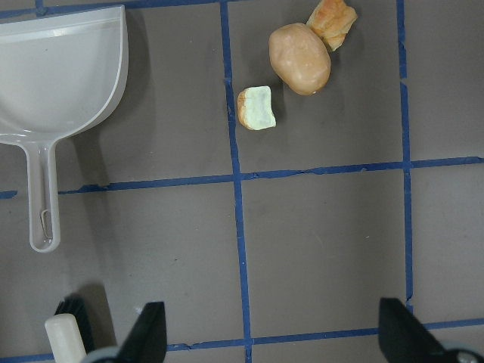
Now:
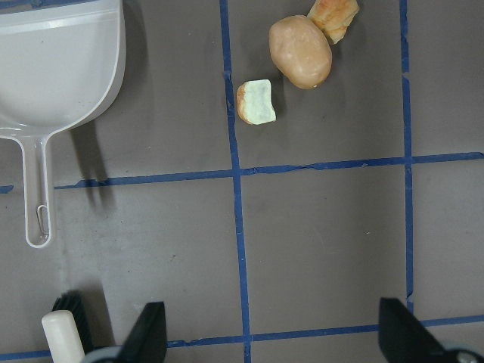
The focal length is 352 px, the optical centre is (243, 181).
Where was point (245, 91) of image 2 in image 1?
[245, 97]
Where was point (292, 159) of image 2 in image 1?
[292, 164]
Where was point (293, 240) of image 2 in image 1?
[293, 244]
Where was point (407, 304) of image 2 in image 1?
[407, 307]
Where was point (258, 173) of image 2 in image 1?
[258, 178]
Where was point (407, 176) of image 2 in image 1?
[405, 180]
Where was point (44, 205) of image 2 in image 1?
[48, 209]
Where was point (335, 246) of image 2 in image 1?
[335, 250]
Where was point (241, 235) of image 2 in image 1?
[242, 239]
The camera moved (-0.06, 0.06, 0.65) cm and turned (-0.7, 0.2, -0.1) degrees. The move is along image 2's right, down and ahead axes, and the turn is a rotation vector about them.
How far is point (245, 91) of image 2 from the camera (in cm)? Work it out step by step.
Same point in image 1: (245, 97)
Lens distortion: small
Corrected for the turn = (245, 97) rotated by (0.7, -0.2, 0.1) degrees = (244, 92)
Shift in x = 244 − 245 = -1 px, too small to triangulate
Depth ≈ 43.6 cm
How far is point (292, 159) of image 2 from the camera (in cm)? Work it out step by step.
Same point in image 1: (292, 164)
Lens distortion: small
Corrected for the turn = (292, 164) rotated by (0.7, -0.2, 0.1) degrees = (291, 160)
Shift in x = 291 − 292 = -1 px, too small to triangulate
Depth ≈ 47.7 cm
